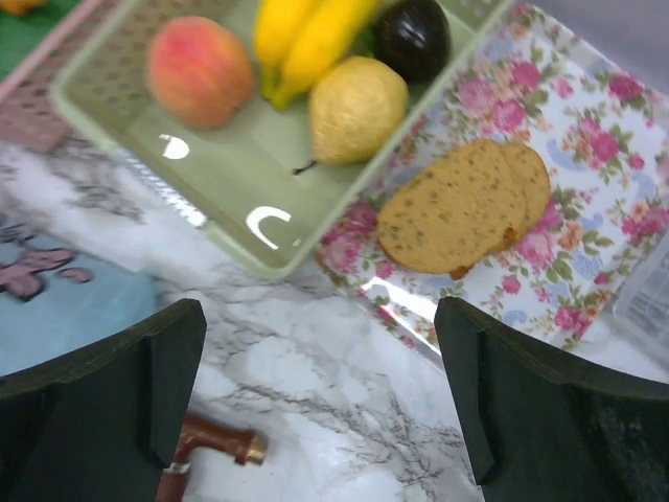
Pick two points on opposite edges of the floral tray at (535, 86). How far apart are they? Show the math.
True span ≈ 30.3 cm
Edges: (408, 344), (624, 72)
Apparent span = √((624 - 408)² + (344 - 72)²) = 347 px
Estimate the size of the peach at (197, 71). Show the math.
True span ≈ 7.6 cm
Edges: (163, 107), (233, 34)
Apparent span = √((233 - 163)² + (107 - 34)²) = 101 px
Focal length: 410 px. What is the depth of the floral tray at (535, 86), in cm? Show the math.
Depth = focal length × true span / apparent span = 410 × 30.3 / 347 = 35.8 cm
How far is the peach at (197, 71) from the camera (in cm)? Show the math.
Depth = focal length × true span / apparent span = 410 × 7.6 / 101 = 30.9 cm
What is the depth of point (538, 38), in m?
0.361
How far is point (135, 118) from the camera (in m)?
0.353
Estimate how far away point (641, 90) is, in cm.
35.5
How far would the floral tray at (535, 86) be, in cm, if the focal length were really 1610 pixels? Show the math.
Depth = focal length × true span / apparent span = 1610 × 30.3 / 347 = 140.6 cm
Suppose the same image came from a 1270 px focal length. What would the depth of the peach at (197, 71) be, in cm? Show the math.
Depth = focal length × true span / apparent span = 1270 × 7.6 / 101 = 95.6 cm
